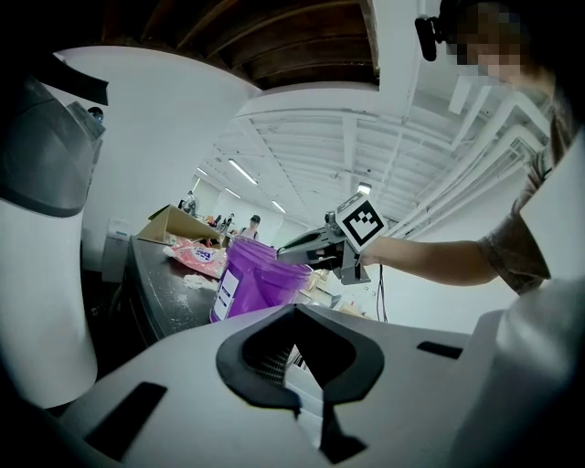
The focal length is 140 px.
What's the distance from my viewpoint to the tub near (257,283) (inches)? Around 7.5 inches
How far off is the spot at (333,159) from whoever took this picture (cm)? Around 210.6 centimeters
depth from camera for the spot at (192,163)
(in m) Around 1.102 meters
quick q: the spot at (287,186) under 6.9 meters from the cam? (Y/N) Y
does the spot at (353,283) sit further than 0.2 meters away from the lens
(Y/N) Y
